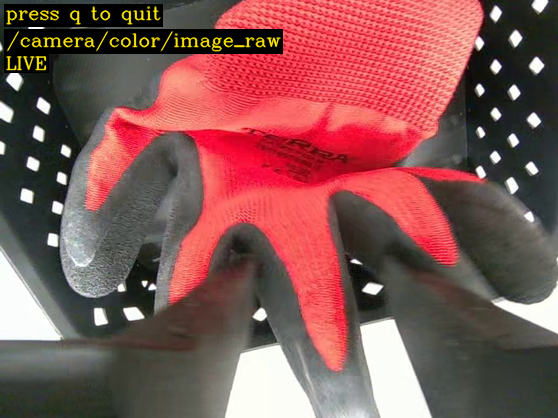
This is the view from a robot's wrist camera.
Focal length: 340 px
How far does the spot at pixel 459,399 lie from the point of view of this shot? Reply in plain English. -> The distance between the lens and the spot at pixel 459,399 is 6.8 centimetres.
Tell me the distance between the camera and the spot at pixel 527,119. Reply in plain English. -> The camera sees the spot at pixel 527,119 at a depth of 13.0 centimetres.
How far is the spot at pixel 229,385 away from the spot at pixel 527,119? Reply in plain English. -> Between the spot at pixel 229,385 and the spot at pixel 527,119, the distance is 14.0 centimetres.
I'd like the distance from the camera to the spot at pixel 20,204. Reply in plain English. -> Looking through the camera, the spot at pixel 20,204 is about 12.9 centimetres away.
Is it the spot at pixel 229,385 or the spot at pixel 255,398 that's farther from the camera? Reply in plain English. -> Between the spot at pixel 229,385 and the spot at pixel 255,398, the more distant from the lens is the spot at pixel 255,398.
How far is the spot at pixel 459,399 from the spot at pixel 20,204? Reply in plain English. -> The segment joining the spot at pixel 459,399 and the spot at pixel 20,204 has a length of 15.5 centimetres.
